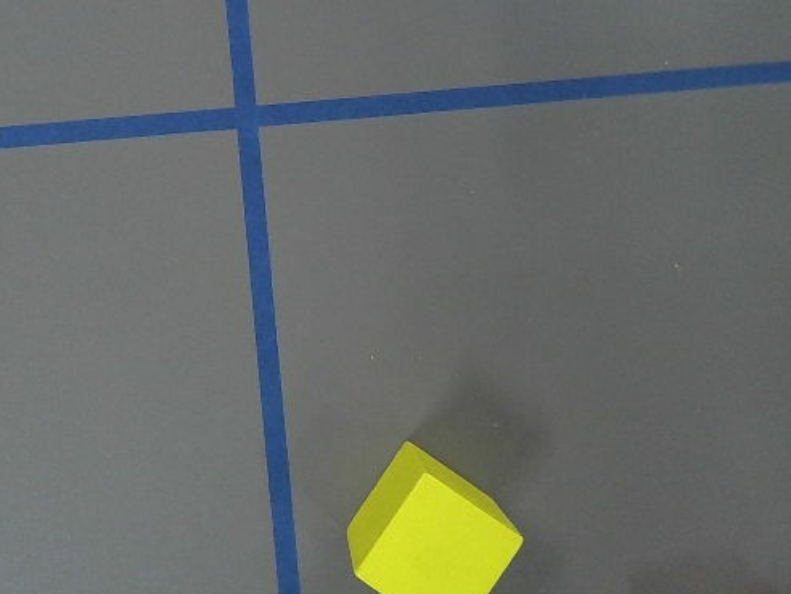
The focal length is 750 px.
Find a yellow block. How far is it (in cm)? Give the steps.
Location: (433, 544)
Edges: (366, 497), (493, 585)
Size in the image = √((493 − 366)² + (585 − 497)²) = 155 px
Physical size ≈ 6.5 cm
Depth = focal length × physical size ÷ size in the image = 750 × 6.5 ÷ 155 = 31.5 cm
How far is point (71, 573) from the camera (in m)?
0.343
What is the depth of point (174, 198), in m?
0.344
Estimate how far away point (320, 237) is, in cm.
34.5
